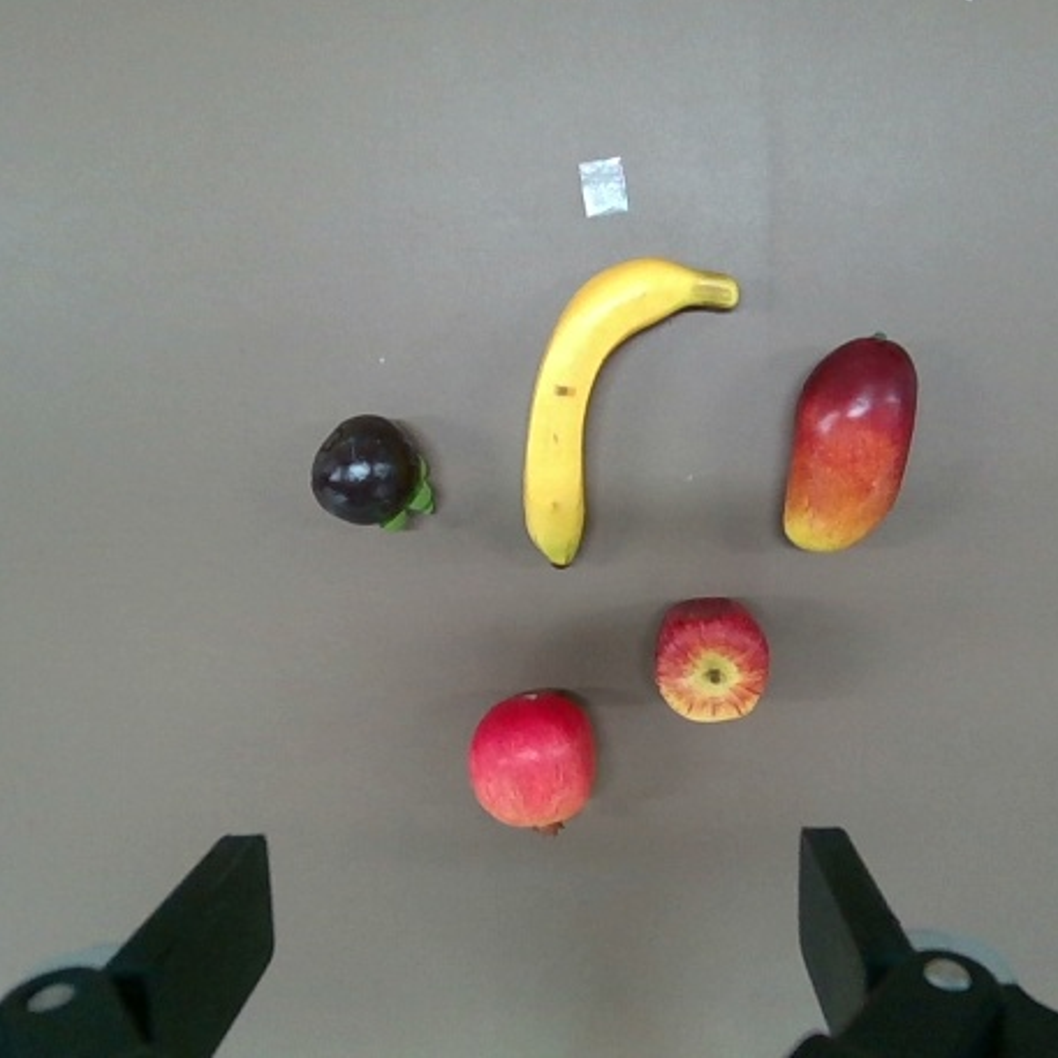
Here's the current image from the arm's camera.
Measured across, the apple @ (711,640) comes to 0.062 m.
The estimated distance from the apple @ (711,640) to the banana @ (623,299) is 0.192 m.
